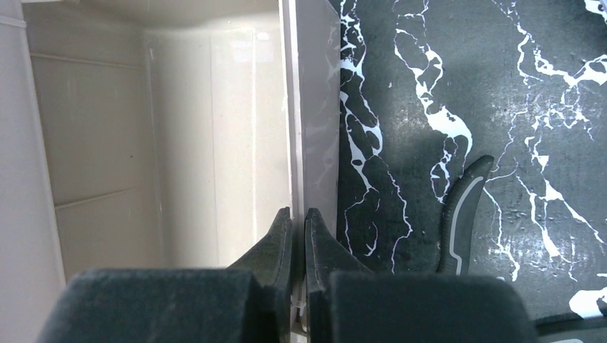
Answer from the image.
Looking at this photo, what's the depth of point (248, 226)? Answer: 26.8 cm
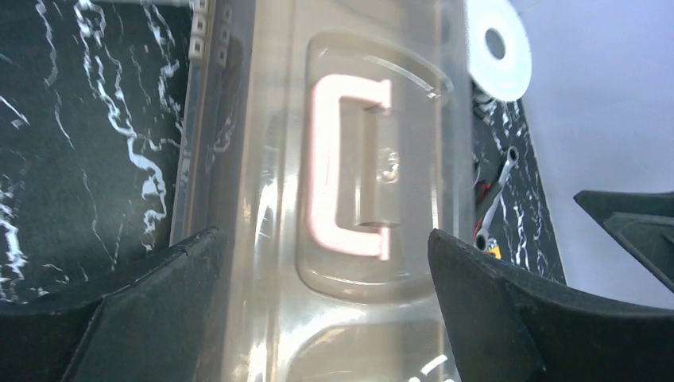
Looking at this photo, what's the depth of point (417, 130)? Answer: 25.0 cm
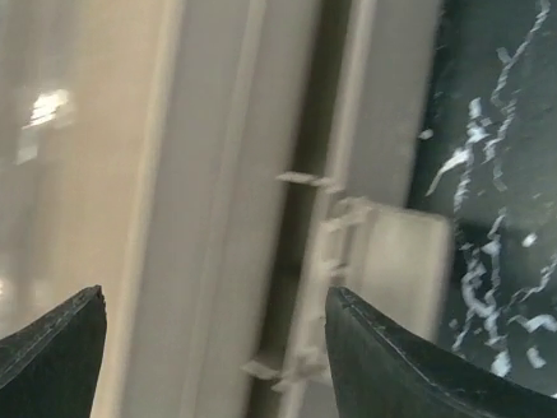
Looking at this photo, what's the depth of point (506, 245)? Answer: 34.4 cm
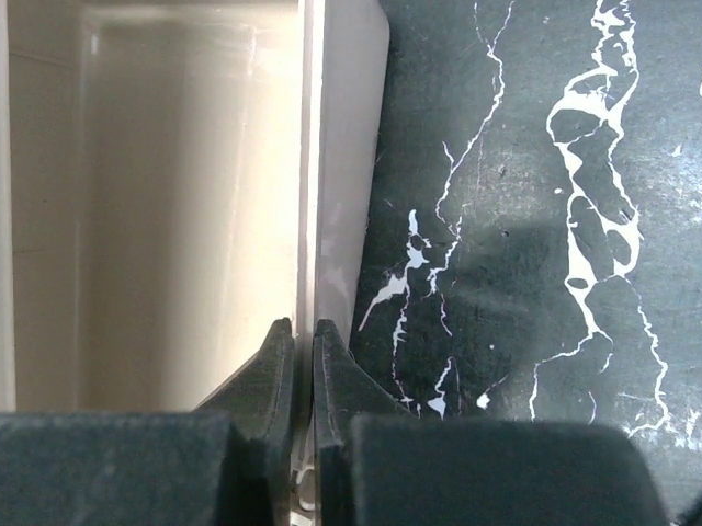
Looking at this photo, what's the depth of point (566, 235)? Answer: 19.6 cm
